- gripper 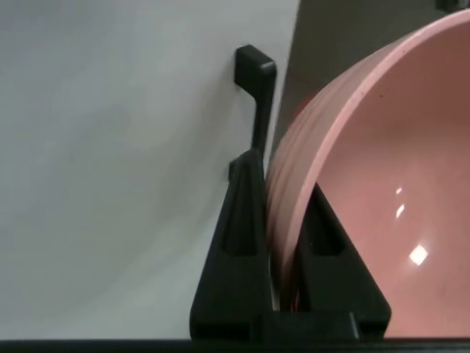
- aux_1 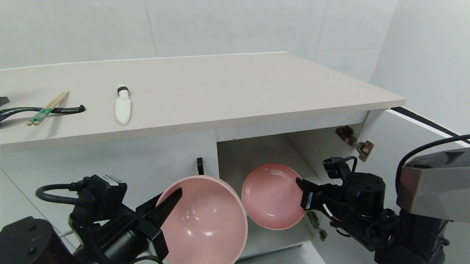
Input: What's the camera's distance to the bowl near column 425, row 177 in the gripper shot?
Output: Approximately 0.154 metres
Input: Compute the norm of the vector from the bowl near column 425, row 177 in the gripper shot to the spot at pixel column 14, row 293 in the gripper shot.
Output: Approximately 0.218 metres
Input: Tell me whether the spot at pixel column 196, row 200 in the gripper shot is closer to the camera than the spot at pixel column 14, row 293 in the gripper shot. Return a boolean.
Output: False
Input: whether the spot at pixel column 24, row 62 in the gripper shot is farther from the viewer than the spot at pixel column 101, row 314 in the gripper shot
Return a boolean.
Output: False
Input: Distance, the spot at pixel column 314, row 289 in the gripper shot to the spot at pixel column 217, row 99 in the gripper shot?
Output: Approximately 0.138 metres
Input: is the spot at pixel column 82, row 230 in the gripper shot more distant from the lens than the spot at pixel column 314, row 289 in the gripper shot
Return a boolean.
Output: True
